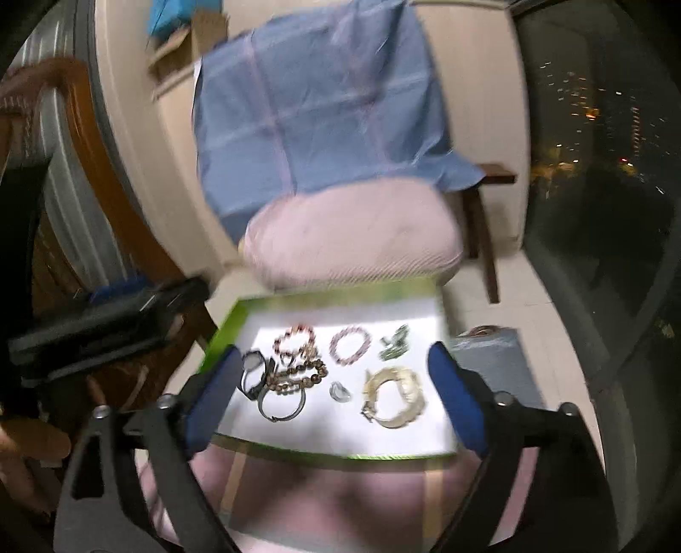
> Estimate the camera's range to point (511, 273).
A: 1860 mm
B: 931 mm
B: 931 mm
> Looking at this photo, what's the depth of point (270, 330)?
A: 743 mm
B: 393 mm
B: 393 mm
> From the camera's point of view, is point (275, 380) more than 100 mm away?
A: No
B: Yes
B: Yes
> Based on this photo, what's the distance between point (285, 166) and point (196, 244)?
A: 688 mm
B: 1549 mm
C: 1033 mm
A: 688 mm
